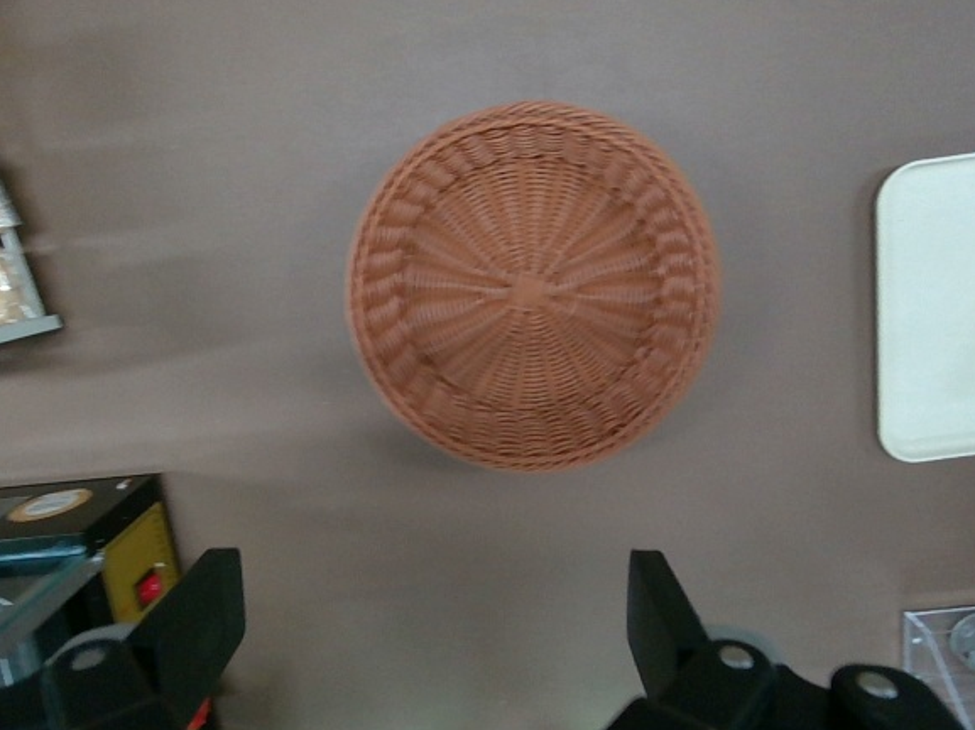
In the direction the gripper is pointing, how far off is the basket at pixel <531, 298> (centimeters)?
40.9 centimeters
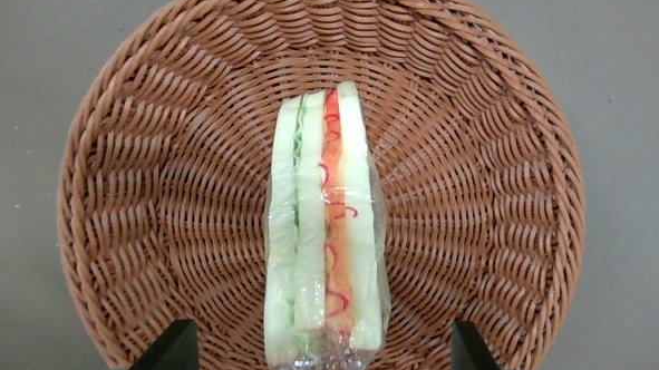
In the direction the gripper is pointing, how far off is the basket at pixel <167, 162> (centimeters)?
12.5 centimeters
